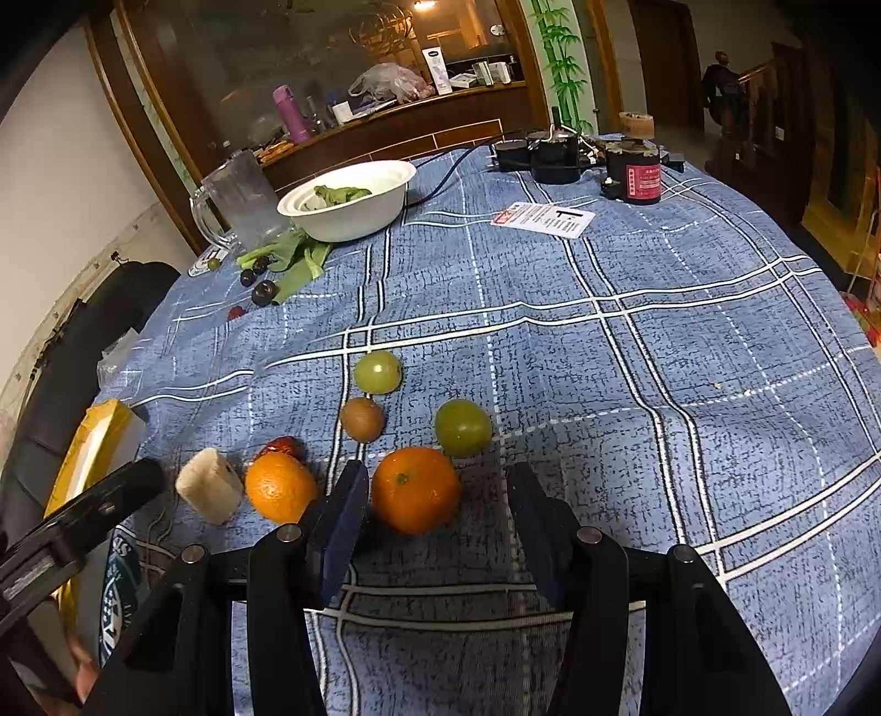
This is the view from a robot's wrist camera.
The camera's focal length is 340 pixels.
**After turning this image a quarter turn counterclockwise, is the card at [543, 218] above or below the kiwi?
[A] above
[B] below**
[A]

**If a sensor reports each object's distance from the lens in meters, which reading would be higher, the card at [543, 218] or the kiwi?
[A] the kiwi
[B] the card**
[B]

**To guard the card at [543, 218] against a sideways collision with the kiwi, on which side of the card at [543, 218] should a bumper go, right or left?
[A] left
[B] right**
[A]

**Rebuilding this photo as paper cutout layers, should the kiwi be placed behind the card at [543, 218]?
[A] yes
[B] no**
[B]

